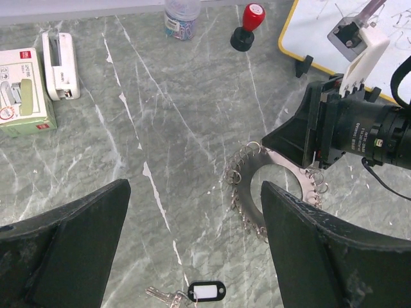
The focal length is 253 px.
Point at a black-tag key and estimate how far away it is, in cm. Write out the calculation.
Position in the image: (205, 292)
Opposite edges: (187, 291), (225, 290)
Apparent size = √((225 - 187)² + (291 - 290)²) = 38 px
Physical size ≈ 4.8 cm
Depth = focal length × physical size / apparent size = 253 × 4.8 / 38 = 32.0 cm
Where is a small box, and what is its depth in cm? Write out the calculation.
Position in the image: (22, 84)
Opposite edges: (14, 50), (29, 133)
Apparent size = √((29 - 14)² + (133 - 50)²) = 84 px
Physical size ≈ 11.3 cm
Depth = focal length × physical size / apparent size = 253 × 11.3 / 84 = 34.0 cm
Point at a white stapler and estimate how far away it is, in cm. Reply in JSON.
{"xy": [60, 57], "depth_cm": 35.0}
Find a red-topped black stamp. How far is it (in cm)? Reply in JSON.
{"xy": [247, 26], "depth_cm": 42.5}
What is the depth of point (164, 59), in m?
0.420
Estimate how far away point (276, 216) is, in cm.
11.9
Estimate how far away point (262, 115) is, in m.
0.425
